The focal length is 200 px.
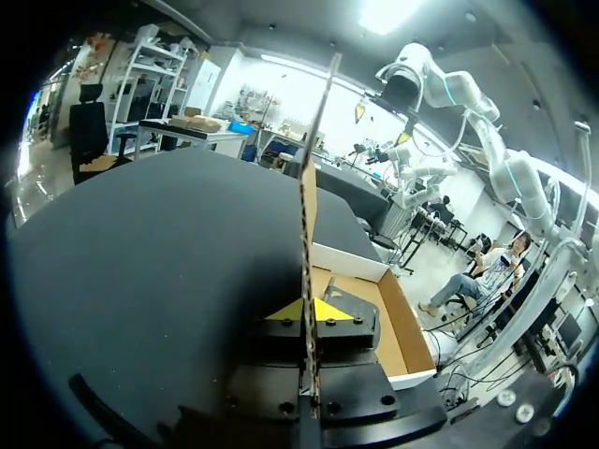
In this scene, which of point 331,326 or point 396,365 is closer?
point 331,326

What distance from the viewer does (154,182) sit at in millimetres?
323

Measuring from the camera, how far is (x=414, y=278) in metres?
2.184

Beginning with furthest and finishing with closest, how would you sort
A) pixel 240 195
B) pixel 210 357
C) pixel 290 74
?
pixel 290 74 > pixel 240 195 > pixel 210 357

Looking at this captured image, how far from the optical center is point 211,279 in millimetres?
206

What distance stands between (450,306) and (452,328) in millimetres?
530

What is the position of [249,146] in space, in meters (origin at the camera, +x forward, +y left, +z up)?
(3.717, 1.230, 1.776)

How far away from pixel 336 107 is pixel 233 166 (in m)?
4.155

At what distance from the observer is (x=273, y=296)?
0.226 m

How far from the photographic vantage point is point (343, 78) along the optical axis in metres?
3.246

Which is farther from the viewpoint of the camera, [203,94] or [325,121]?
[325,121]

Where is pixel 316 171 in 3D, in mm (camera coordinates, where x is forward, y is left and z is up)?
(1173, -52, 367)

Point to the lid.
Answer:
[308, 210]

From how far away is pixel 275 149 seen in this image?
3898mm

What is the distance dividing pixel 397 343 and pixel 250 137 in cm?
435.2

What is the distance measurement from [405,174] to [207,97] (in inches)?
159.36

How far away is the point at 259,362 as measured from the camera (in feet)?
0.208

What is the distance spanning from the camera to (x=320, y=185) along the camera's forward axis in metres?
1.208

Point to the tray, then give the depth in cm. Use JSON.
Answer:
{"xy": [401, 329], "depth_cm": 22.5}
